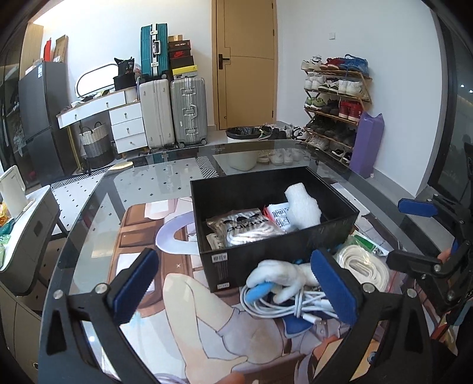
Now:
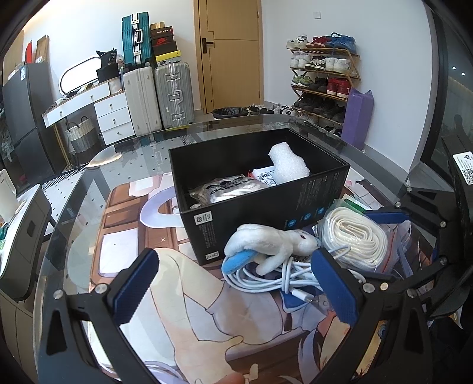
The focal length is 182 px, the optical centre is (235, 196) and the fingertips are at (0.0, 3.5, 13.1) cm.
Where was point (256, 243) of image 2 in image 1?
[276, 277]
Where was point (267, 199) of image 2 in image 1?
[280, 243]
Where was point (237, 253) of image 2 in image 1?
[259, 285]
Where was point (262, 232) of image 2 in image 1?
[282, 268]
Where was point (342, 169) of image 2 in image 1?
[352, 215]
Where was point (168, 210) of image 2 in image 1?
[183, 236]
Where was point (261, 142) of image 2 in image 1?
[278, 180]
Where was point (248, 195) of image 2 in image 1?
[262, 241]
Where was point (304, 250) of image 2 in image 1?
[314, 281]
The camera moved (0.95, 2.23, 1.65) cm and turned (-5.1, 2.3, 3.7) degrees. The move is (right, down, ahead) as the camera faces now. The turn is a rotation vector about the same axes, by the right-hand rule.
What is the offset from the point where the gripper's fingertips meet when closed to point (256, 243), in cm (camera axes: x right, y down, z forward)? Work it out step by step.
In image 1: (276, 277)
Lens distortion: too large to triangulate
Depth: about 12.4 cm
Right of the camera = (x - centre x) * depth / focal length = (256 - 235) * 12.4 / 182 = 1.4 cm
Down from the camera = (y - centre y) * depth / focal length = (243 - 196) * 12.4 / 182 = 3.2 cm
From the fingertips = (right, down, depth) - fingertips = (1.4, 3.2, 12.4) - (0.0, 3.5, 13.1) = (1.4, -0.3, -0.7) cm
Would closing now pinch that exact spot? yes
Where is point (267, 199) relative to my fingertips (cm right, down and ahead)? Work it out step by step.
In image 1: (280, 243)
Lens distortion: too large to triangulate
Depth: about 14.3 cm
Right of the camera = (x - centre x) * depth / focal length = (267 - 235) * 14.3 / 182 = 2.5 cm
Down from the camera = (y - centre y) * depth / focal length = (199 - 196) * 14.3 / 182 = 0.2 cm
From the fingertips = (right, down, depth) - fingertips = (2.5, 0.2, 14.3) - (0.0, 3.5, 13.1) = (2.5, -3.3, 1.2) cm
Would closing now pinch that exact spot? no
